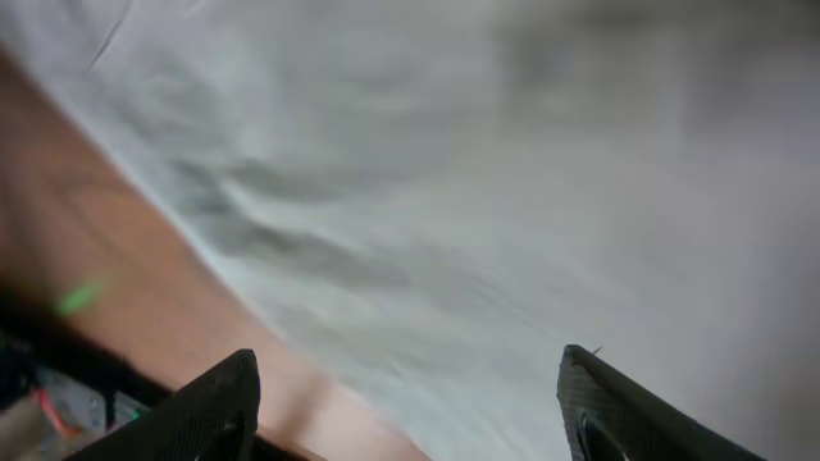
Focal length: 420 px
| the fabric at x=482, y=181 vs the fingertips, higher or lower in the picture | Higher. |
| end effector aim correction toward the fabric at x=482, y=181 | Right 4 centimeters, then up 1 centimeter. |
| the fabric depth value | 20 centimeters. |
